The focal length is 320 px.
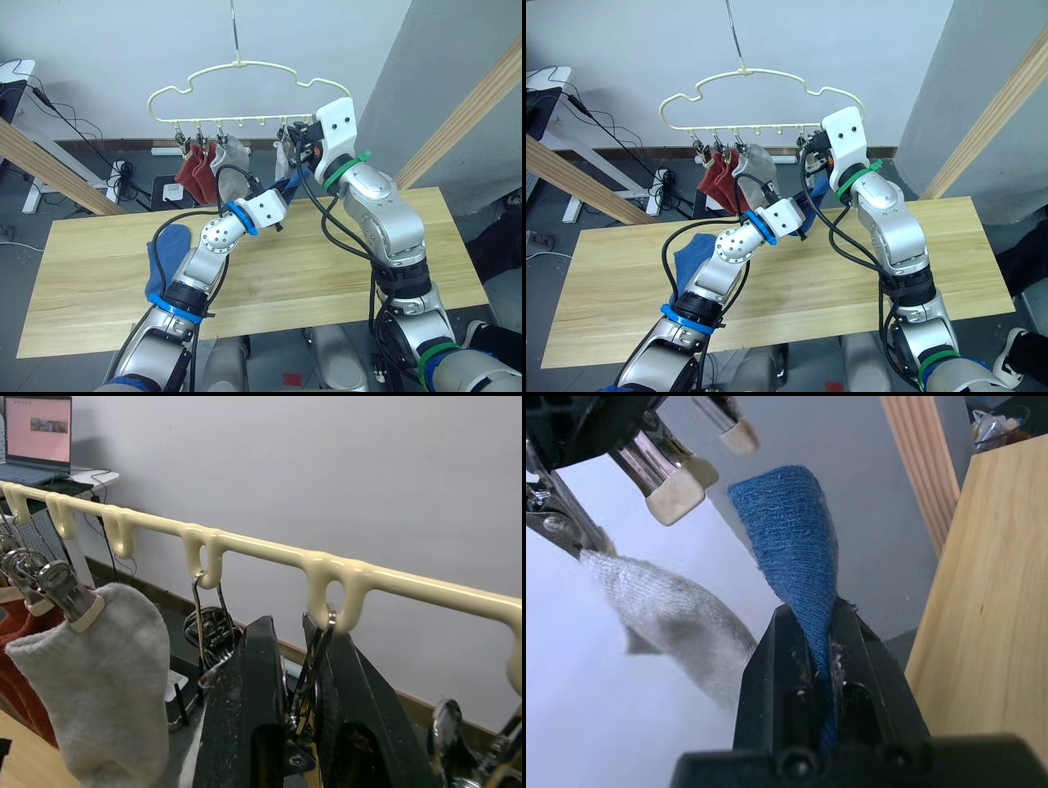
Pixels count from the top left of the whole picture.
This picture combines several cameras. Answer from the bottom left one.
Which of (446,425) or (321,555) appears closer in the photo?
(321,555)

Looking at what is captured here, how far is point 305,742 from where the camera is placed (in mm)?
71

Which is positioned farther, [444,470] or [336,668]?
[444,470]

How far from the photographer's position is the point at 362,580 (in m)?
0.07

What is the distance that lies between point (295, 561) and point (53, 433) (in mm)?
1217

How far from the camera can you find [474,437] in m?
0.59

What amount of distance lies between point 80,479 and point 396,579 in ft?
3.64

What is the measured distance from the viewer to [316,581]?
75 millimetres

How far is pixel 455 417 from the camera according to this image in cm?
59.7

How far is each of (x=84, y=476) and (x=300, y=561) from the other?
110.6cm

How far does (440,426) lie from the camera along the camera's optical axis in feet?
2.02

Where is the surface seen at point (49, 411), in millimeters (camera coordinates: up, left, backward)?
(557, 662, -975)

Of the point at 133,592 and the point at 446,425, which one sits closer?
the point at 133,592

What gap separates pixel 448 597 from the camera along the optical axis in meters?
0.06

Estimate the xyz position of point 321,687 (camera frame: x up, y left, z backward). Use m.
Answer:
(-0.022, -0.014, -0.072)

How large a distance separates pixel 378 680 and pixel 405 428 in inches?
28.58

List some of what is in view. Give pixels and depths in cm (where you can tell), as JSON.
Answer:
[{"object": "metal clip", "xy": [314, 657]}, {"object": "laptop", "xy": [36, 429], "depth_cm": 100.1}]

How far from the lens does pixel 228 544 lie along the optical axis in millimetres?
87
